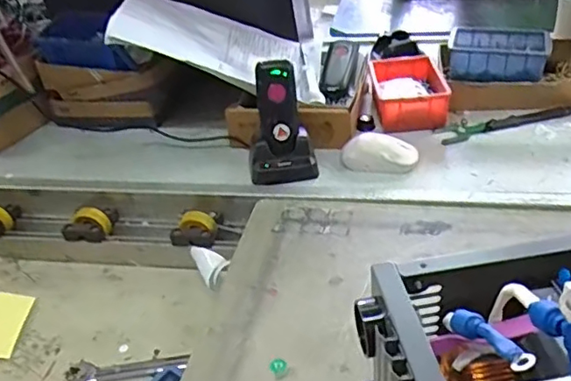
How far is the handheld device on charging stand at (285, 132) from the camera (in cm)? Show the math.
Edges: (266, 61), (285, 184)
Physical size ≈ 15.7 cm
Apparent size = √((285 − 266)² + (184 − 61)²) = 124 px
Focal length ≈ 580 px
Depth = focal length × physical size / apparent size = 580 × 15.7 / 124 = 73.4 cm
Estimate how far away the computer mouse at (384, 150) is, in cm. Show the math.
Edges: (340, 152), (419, 154)
Physical size ≈ 10.2 cm
Apparent size = √((419 − 340)² + (154 − 152)²) = 79 px
Depth = focal length × physical size / apparent size = 580 × 10.2 / 79 = 74.9 cm
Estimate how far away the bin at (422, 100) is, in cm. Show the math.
Edges: (372, 93), (451, 93)
Physical size ≈ 12.0 cm
Apparent size = 451 − 372 = 79 px
Depth = focal length × physical size / apparent size = 580 × 12.0 / 79 = 88.1 cm
